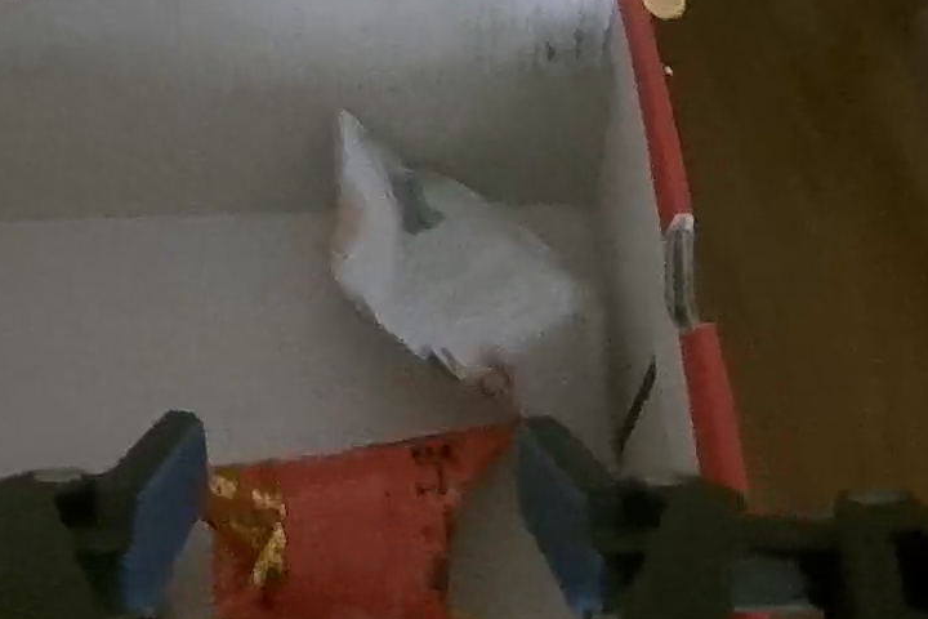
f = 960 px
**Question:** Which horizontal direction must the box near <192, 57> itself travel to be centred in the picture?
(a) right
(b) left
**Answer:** (a) right

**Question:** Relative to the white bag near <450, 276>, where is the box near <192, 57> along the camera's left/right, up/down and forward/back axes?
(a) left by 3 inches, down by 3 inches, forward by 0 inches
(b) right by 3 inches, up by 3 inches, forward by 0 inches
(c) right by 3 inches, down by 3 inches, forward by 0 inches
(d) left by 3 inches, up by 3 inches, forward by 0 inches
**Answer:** (d) left by 3 inches, up by 3 inches, forward by 0 inches

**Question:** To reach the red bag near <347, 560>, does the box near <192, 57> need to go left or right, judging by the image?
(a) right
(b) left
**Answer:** (a) right

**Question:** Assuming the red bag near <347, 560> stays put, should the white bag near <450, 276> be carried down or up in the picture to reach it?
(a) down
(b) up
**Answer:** (a) down

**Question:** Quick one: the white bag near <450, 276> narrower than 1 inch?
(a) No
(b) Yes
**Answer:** (a) No

